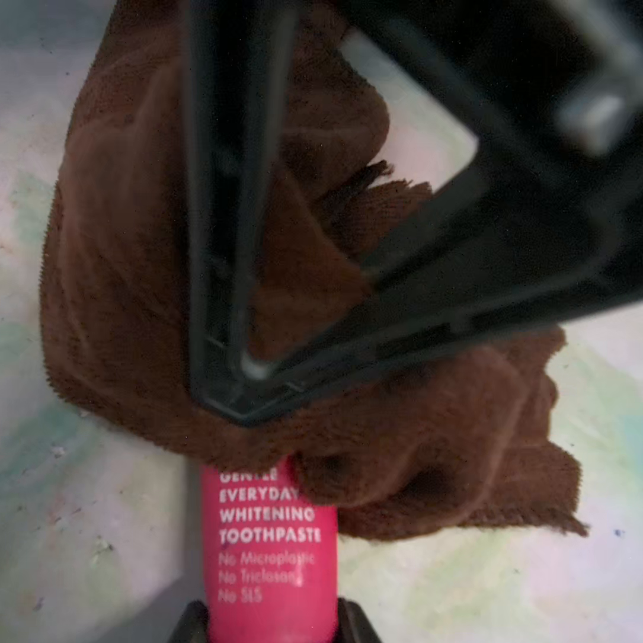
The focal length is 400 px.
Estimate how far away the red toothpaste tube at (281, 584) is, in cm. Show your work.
Physical span ≈ 2.8 cm
Endpoints: (205, 585), (337, 584)
Span in the image = √((337 − 205)² + (585 − 584)²) = 132 px
Distance from the camera = focal length × physical span ÷ span in the image = 400 × 2.8 ÷ 132 = 8.5 cm
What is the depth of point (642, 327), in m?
0.135
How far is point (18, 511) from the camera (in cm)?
9.9
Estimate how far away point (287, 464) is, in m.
0.086
